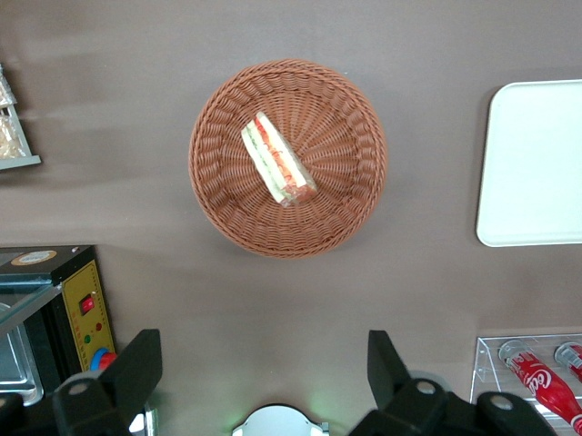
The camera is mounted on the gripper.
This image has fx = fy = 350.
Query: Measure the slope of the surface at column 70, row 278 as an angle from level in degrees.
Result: 88°
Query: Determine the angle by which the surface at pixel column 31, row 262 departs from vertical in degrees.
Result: 1°
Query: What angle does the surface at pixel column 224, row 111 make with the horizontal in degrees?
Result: 61°
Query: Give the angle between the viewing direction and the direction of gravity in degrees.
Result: 16°
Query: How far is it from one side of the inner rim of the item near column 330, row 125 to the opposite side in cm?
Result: 27.4 cm
